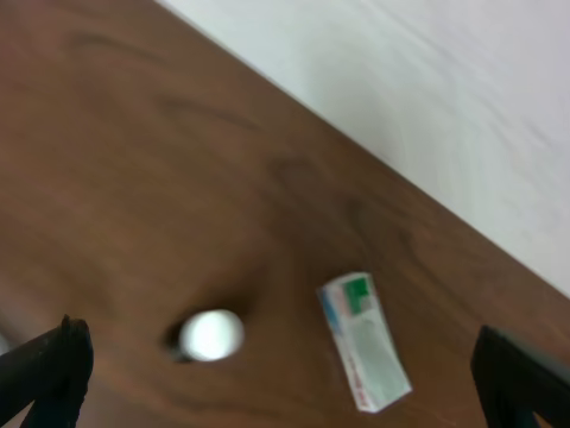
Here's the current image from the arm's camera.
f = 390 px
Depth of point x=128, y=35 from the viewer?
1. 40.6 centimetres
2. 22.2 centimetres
1

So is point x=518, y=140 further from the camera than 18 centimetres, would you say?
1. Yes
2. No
1

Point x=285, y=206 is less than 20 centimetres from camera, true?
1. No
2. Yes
1

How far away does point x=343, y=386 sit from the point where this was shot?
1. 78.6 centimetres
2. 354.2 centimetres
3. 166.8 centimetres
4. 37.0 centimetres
4

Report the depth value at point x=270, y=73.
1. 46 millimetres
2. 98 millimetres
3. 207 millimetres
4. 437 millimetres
4

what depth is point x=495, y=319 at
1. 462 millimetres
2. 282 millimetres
1

